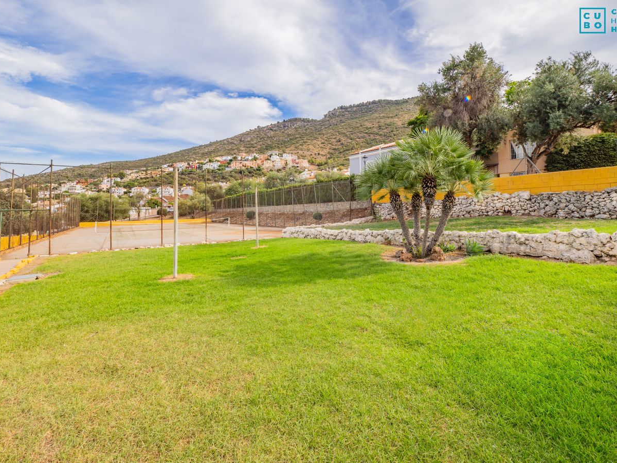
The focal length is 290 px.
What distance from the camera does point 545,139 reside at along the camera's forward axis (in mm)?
16514

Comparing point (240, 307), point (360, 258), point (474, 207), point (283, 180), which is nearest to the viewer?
point (240, 307)

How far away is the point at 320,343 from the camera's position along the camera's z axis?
11.0 feet

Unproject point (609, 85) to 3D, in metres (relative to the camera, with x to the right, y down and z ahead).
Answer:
(14.56, -7.05, 13.72)

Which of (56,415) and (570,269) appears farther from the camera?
(570,269)

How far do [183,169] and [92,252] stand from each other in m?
8.36

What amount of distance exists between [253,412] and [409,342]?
6.10 ft

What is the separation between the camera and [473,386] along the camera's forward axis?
2.44 metres

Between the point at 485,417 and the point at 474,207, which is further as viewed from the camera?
the point at 474,207

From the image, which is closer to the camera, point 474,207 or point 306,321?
point 306,321

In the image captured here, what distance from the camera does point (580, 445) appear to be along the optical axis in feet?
5.94

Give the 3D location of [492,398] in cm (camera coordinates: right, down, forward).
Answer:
(146, 133, 228)

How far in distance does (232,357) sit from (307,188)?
23.1 metres

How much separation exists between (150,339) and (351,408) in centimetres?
274

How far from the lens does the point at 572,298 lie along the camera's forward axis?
401cm

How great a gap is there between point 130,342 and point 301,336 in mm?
2088

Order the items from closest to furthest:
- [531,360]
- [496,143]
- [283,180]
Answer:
[531,360], [496,143], [283,180]

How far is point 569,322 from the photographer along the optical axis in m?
3.41

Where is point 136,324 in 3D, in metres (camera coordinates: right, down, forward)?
(-2.42, 1.32, 4.24)

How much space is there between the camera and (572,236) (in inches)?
235

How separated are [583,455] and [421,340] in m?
1.60

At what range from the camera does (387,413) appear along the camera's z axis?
221 cm

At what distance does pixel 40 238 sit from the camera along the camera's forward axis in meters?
18.6
